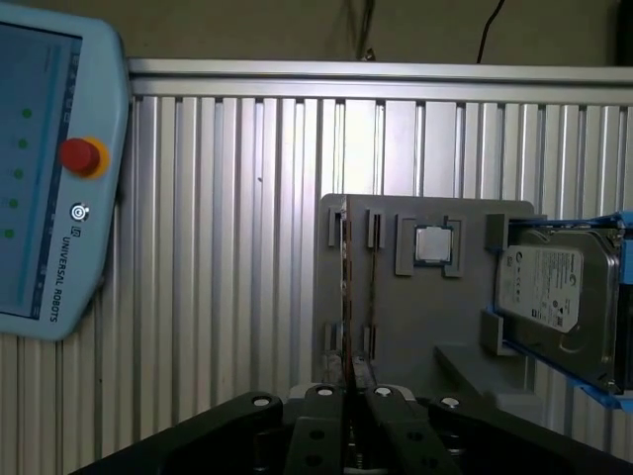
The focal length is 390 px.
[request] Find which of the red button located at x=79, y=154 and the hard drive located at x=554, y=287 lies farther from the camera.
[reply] The red button
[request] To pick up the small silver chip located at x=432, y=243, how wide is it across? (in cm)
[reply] 3.4 centimetres
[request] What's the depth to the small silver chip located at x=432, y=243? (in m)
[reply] 0.365 metres
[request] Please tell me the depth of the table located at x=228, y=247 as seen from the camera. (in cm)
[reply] 38.4 centimetres
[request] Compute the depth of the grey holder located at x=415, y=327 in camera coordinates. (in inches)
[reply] 14.9 inches
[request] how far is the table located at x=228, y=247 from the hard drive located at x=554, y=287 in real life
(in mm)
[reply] 280 millimetres
